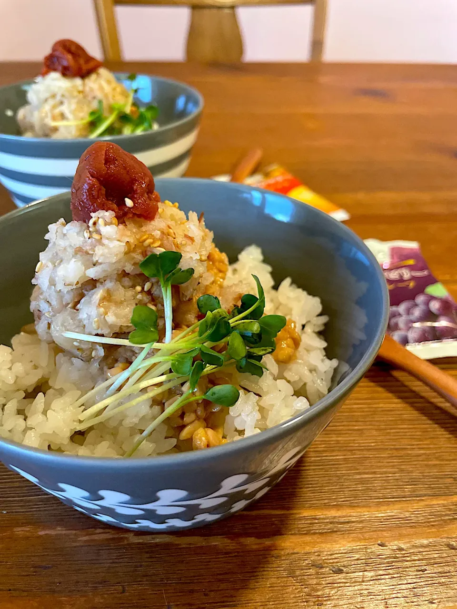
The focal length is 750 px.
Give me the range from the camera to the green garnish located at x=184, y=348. ~22.9 centimetres.
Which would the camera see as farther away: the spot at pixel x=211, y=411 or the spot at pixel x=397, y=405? The spot at pixel x=397, y=405.
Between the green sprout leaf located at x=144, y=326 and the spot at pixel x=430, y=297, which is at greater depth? The spot at pixel x=430, y=297.
